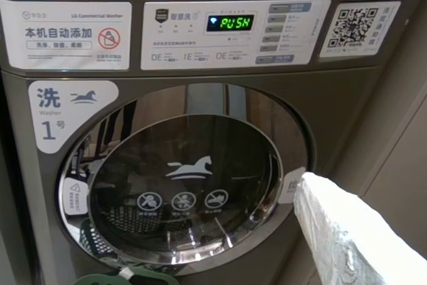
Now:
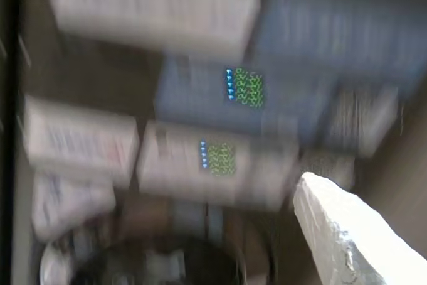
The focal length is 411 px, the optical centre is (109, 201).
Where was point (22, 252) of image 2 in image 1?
[34, 180]
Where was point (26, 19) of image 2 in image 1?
out of view
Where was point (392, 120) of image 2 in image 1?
out of view
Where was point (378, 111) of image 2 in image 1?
out of view
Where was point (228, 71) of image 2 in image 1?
out of view
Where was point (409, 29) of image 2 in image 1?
out of view
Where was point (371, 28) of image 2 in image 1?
out of view
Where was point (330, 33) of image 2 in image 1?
out of view
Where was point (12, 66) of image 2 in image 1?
out of view
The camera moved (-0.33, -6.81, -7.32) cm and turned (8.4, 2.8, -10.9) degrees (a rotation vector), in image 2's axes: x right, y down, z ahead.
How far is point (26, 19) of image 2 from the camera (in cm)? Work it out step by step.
Match in image 1: out of view, so can't triangulate
Depth by eye: about 60.8 cm
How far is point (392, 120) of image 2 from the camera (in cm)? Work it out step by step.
Match in image 1: out of view, so can't triangulate
Depth by eye: about 69.3 cm
